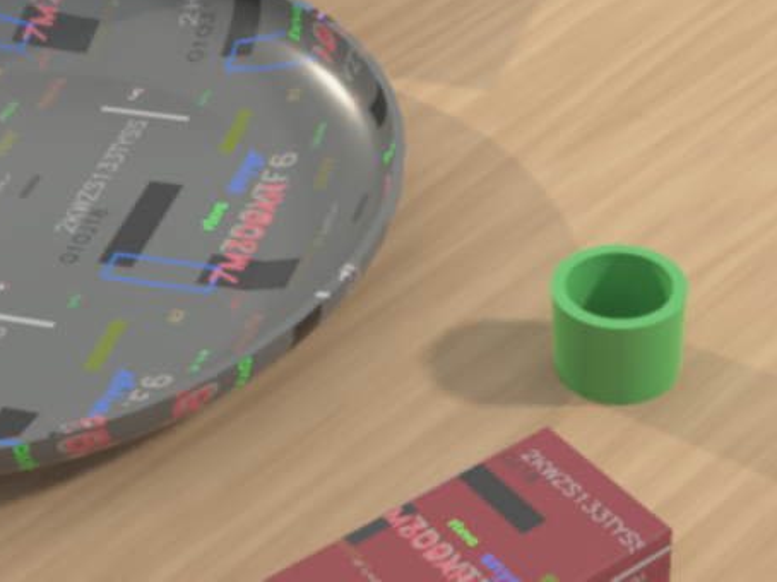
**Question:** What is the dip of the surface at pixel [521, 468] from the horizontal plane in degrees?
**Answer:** 0

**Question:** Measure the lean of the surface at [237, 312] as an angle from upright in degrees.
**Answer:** 77

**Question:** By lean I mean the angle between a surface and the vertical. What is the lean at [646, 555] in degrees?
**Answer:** 1

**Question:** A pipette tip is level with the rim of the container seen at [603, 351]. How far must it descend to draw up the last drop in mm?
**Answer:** 18

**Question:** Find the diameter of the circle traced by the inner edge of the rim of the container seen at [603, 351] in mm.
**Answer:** 24

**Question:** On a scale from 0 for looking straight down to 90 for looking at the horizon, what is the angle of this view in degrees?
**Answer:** 52

